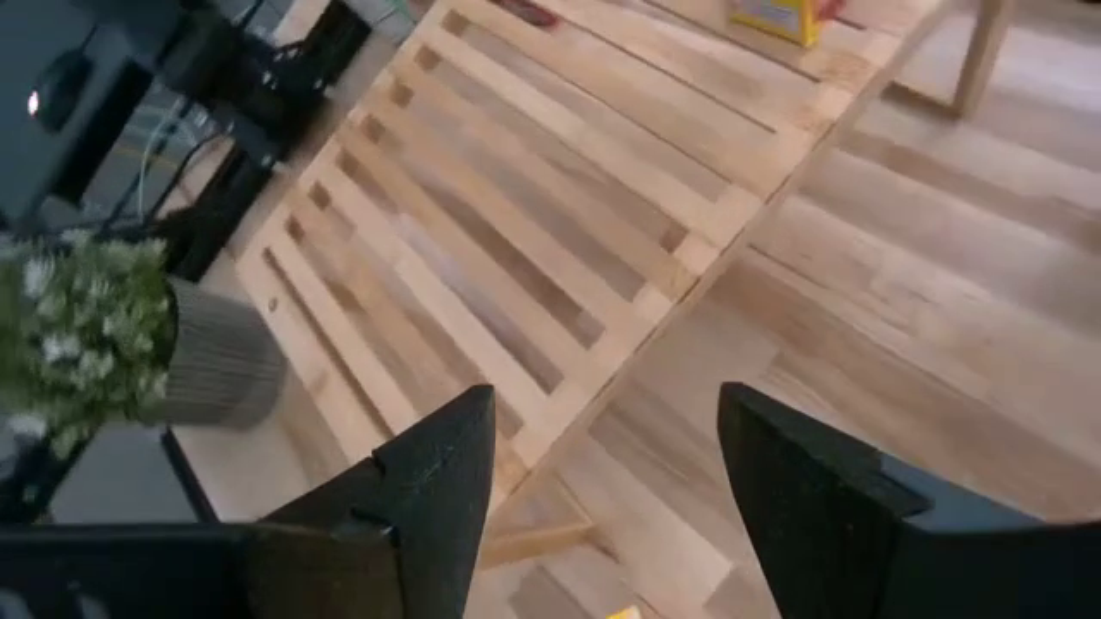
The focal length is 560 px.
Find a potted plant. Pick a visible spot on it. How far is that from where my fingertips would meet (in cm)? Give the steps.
Where the fingertips would meet: at (614, 404), depth ≈ 10.9 cm
Potted plant: at (128, 349), depth ≈ 43.5 cm
Ahead = object depth - fingertip depth = 43.5 - 10.9 = 32.6 cm
Right of the fingertips ≈ -35.3 cm
Down from the fingertips ≈ 1.4 cm
Total distance = √(ahead² + right² + down²) = √(32.6² + (-35.3)² + 1.4²) = 48.1 cm
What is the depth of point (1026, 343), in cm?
31.0
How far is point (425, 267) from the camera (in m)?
0.296
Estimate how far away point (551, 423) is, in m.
0.240
